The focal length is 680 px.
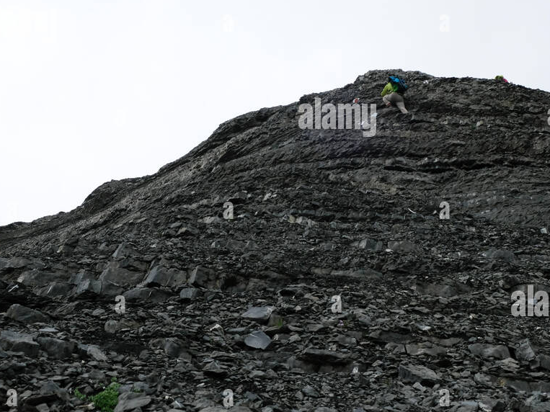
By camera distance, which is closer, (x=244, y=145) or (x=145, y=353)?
(x=145, y=353)

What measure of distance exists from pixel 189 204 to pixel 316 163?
5.04 m

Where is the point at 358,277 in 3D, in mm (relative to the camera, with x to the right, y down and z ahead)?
(2180, 1858, 17676)

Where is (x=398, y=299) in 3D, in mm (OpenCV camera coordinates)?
(2966, 2256, 16297)

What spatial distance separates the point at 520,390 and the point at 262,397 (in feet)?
16.0

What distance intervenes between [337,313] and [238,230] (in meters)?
5.76

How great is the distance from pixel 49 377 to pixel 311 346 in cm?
481

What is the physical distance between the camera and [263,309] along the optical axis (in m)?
15.3

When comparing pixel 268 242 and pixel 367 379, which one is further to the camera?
pixel 268 242

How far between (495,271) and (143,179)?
59.8 ft

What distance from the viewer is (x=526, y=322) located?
15.7 m

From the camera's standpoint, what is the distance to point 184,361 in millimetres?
12615

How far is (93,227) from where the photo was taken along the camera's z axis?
26692mm

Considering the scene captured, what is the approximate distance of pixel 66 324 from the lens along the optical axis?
46.5ft

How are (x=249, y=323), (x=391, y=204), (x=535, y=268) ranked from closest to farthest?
(x=249, y=323)
(x=535, y=268)
(x=391, y=204)

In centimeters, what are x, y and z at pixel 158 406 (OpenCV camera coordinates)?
(-172, 300, 1066)

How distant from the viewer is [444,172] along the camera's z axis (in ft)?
80.2

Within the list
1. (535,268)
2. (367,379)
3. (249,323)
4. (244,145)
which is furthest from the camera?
(244,145)

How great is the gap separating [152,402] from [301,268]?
7817 millimetres

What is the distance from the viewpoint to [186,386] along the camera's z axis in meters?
11.5

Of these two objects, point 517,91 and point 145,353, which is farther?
point 517,91

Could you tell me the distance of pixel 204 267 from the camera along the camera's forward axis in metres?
17.3

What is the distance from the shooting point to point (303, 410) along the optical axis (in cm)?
1114
